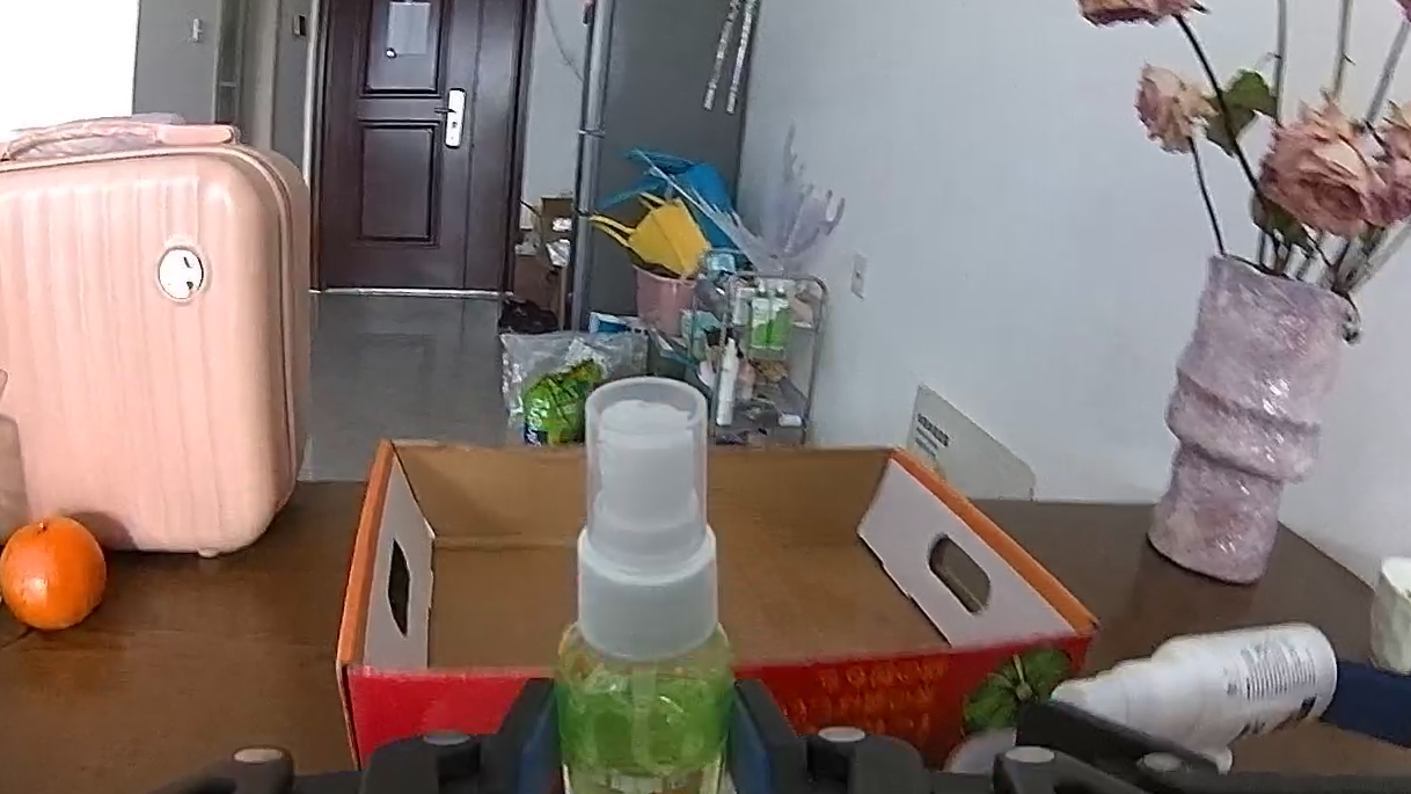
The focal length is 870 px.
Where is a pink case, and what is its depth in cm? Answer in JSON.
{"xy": [119, 266], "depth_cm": 38.7}
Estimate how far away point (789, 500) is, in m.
0.558
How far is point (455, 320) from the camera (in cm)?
418.6
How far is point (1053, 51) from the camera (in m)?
1.109
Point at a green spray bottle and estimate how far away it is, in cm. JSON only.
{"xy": [641, 674], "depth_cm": 12.5}
